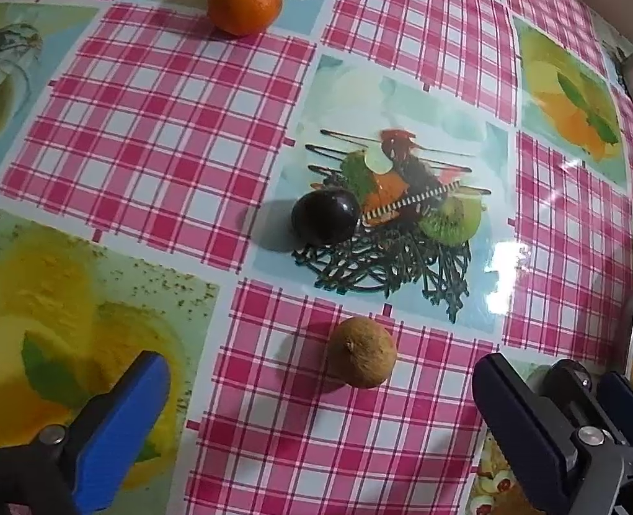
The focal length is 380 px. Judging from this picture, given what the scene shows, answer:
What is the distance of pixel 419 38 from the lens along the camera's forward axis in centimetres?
19.0

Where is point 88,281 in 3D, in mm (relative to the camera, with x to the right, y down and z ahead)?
(-92, 10, 133)

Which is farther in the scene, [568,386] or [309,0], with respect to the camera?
[309,0]

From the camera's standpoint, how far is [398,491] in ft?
0.464

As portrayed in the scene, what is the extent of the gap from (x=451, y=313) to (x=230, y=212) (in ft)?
0.346

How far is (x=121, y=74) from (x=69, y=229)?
0.262 ft

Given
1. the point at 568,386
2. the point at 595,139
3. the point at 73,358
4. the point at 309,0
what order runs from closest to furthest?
the point at 73,358, the point at 568,386, the point at 309,0, the point at 595,139

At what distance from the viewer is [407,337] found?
156mm

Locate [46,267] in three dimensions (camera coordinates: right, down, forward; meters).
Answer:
(-0.112, 0.005, 0.130)

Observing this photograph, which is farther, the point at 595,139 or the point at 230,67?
the point at 595,139

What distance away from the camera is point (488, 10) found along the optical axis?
0.214 m

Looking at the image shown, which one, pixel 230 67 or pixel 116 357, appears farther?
pixel 230 67

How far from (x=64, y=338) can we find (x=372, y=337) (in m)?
0.121

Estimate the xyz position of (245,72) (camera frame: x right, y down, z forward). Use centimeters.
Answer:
(-3.4, -8.9, 16.5)

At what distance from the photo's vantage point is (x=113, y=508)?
115mm

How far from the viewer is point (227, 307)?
0.144 metres

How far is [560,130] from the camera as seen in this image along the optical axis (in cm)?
20.3

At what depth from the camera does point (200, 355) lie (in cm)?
13.8

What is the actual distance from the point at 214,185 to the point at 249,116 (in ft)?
0.120

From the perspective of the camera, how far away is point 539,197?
0.187 meters

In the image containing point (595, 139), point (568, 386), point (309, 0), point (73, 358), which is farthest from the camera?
point (595, 139)

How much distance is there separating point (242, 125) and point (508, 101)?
15.8 centimetres

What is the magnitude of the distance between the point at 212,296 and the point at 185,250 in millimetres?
21
